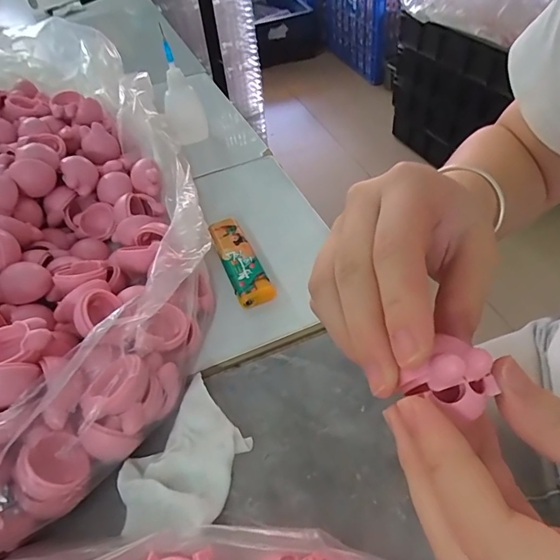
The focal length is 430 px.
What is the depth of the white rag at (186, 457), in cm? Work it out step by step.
Opposite edges: (222, 411), (121, 535)
Physical size ~ 7.6 cm
Size in the image = sqrt((222 - 121)**2 + (535 - 411)**2) = 160 px
Distance = focal length * physical size / size in the image = 430 * 7.6 / 160 = 20.4 cm
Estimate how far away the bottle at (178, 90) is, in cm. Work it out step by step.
Opposite edges: (159, 26), (208, 125)
Physical size ~ 9.9 cm
Size in the image = sqrt((208 - 159)**2 + (125 - 26)**2) = 110 px
Distance = focal length * physical size / size in the image = 430 * 9.9 / 110 = 38.7 cm
